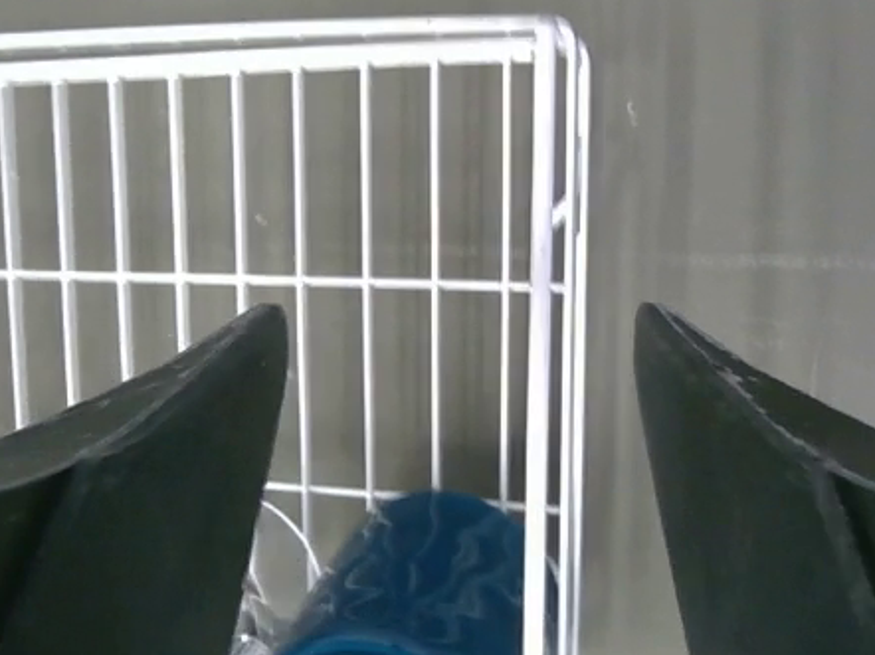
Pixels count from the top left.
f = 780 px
1. If this photo were rotated 90 degrees counterclockwise, would the dish rack seen at column 76, row 198 end up nearer the top or bottom?
Bottom.
2. If the image were cropped to keep only x < width / 2, would the part of the dish rack seen at column 76, row 198 be cut out?
No.
